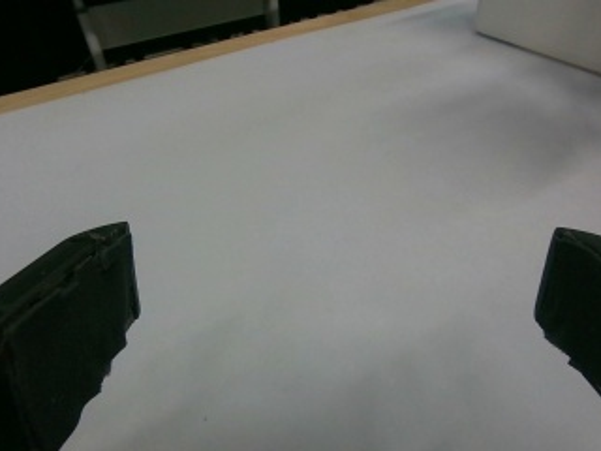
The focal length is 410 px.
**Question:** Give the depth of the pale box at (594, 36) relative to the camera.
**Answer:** about 34.6 cm

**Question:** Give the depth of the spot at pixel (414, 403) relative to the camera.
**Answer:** about 15.2 cm

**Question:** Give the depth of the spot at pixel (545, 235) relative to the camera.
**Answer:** about 21.6 cm

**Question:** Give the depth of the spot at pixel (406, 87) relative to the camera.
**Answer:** about 35.0 cm

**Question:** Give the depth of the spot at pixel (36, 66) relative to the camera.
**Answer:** about 139.9 cm

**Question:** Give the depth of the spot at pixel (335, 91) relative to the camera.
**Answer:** about 34.6 cm

